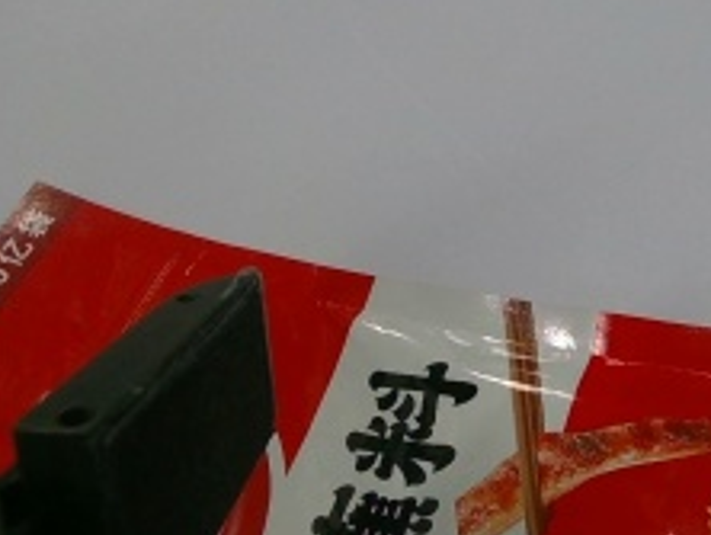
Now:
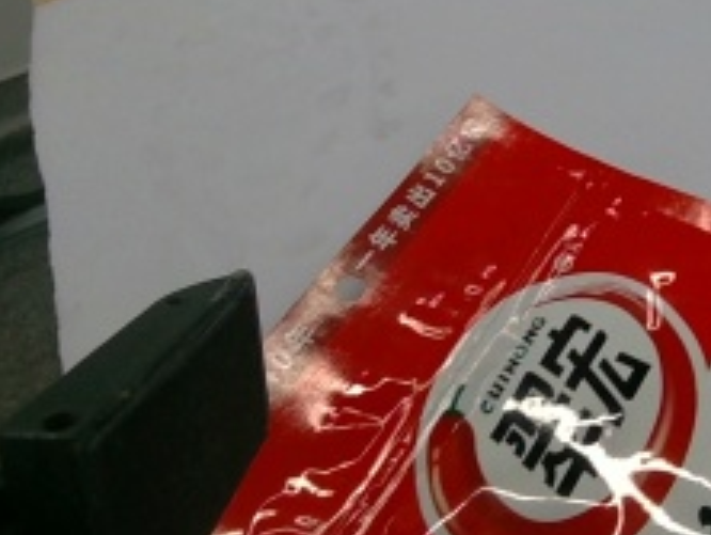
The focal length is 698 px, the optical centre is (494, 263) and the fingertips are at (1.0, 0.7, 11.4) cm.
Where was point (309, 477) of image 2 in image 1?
out of view
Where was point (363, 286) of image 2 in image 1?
out of view
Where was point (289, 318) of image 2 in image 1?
out of view
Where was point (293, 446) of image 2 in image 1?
out of view
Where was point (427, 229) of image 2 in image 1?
out of view
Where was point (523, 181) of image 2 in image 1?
[94, 276]
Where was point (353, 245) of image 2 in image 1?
out of view
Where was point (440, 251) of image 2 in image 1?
out of view
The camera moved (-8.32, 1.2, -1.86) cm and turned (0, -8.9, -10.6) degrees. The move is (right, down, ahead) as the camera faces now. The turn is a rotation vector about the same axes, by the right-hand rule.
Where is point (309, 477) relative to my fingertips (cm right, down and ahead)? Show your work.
In image 1: out of view, so can't triangulate
Depth ≈ 16.6 cm
Right of the camera = (x − centre x) × depth ÷ focal length = (309 − 494) × 16.6 ÷ 698 = -4.4 cm
Down from the camera = (y − centre y) × depth ÷ focal length = (477 − 263) × 16.6 ÷ 698 = 5.1 cm
Offset = (right, down, depth) − fingertips = (-4.4, 5.1, 16.6) − (1.0, 0.7, 11.4) = (-5.4, 4.4, 5.2) cm
Would closing now pinch that exact spot? no
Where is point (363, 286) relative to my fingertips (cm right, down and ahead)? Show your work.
In image 1: out of view, so can't triangulate
Depth ≈ 19.1 cm
Right of the camera = (x − centre x) × depth ÷ focal length = (363 − 494) × 19.1 ÷ 698 = -3.6 cm
Down from the camera = (y − centre y) × depth ÷ focal length = (286 − 263) × 19.1 ÷ 698 = 0.6 cm
Offset = (right, down, depth) − fingertips = (-3.6, 0.6, 19.1) − (1.0, 0.7, 11.4) = (-4.6, -0.1, 7.7) cm
Would closing now pinch that exact spot? no
